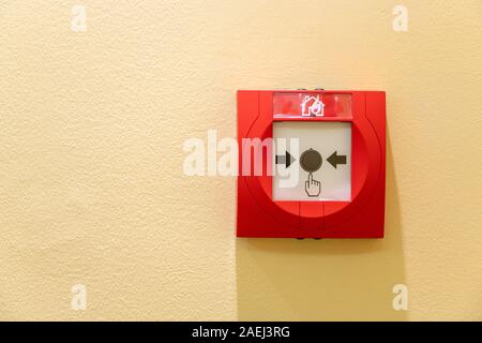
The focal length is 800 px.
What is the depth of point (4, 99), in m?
0.51
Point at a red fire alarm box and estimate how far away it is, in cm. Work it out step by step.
Location: (311, 164)
Opposite edges: (244, 236), (378, 91)
Apparent span = sqrt((378 - 244)^2 + (236 - 91)^2) = 197 px
Physical span: about 12.3 cm
Depth = focal length * physical span / apparent span = 800 * 12.3 / 197 = 49.9 cm
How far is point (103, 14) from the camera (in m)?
0.51
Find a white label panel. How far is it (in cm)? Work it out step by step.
Location: (313, 161)
Opposite edges: (306, 122), (320, 200)
Apparent span = sqrt((320 - 306)^2 + (200 - 122)^2) = 79 px
Physical span: about 5.0 cm
Depth = focal length * physical span / apparent span = 800 * 5.0 / 79 = 50.6 cm
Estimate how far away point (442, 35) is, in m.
0.52
